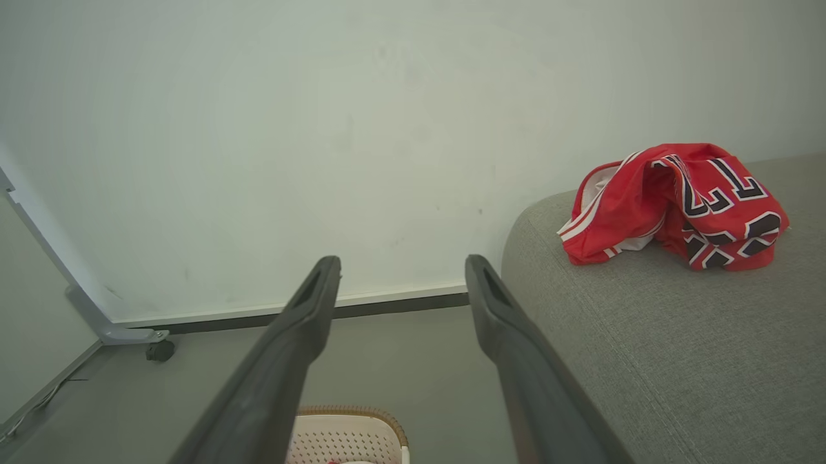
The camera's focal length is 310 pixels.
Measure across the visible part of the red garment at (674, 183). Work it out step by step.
True span ≈ 10.7 cm
Edges: (672, 251), (676, 143)
Span in pixels = sqrt((676 - 672)^2 + (251 - 143)^2) = 108 px
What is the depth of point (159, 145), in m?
0.643
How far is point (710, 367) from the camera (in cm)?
22.2
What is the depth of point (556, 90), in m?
0.562
